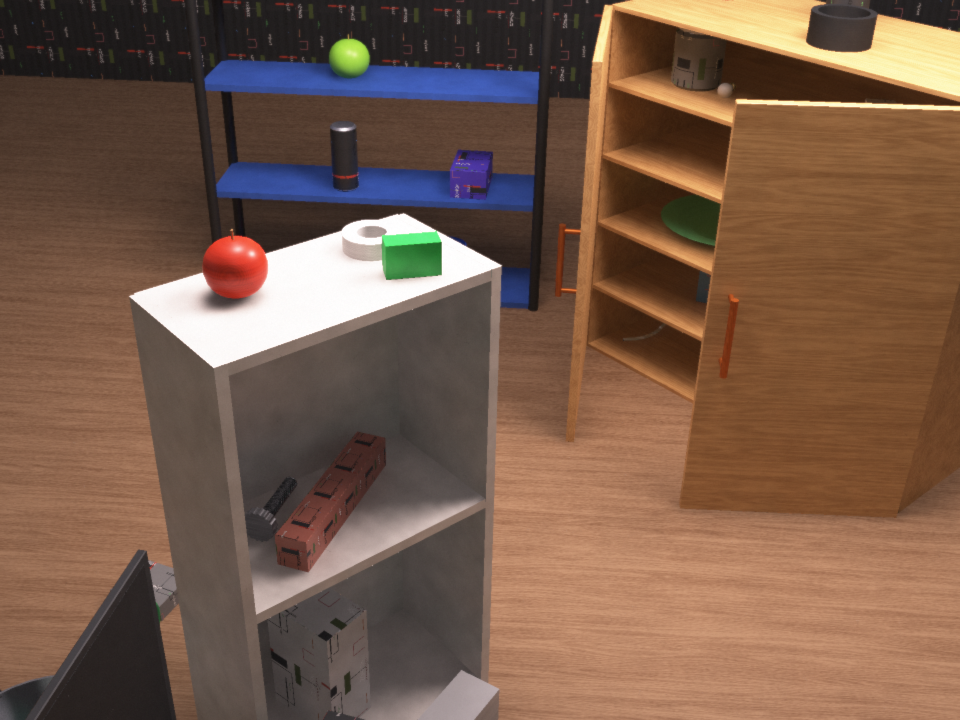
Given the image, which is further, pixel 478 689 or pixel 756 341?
pixel 756 341

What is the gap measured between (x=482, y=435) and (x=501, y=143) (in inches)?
81.77

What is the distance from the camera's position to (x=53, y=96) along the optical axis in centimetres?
348.4

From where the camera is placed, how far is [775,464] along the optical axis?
1.705 metres

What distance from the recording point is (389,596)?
150.6 cm

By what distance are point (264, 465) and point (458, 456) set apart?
223 mm

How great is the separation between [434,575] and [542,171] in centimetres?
98.9

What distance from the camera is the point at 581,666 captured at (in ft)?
4.821

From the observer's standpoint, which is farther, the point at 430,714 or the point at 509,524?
the point at 509,524

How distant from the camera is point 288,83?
2.143 meters

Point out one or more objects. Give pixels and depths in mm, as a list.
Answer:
- bolt (265, 518): 1188 mm

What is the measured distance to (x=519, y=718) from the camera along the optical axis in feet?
4.569

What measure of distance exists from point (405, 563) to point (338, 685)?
223 millimetres

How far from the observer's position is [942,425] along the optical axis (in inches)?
68.27

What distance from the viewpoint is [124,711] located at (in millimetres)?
960

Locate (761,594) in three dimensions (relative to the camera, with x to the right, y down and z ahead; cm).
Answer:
(40.5, 33.8, 159.5)

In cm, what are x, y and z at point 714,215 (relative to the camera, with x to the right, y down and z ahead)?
(44.1, -27.2, 208.4)

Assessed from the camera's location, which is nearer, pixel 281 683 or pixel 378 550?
pixel 378 550
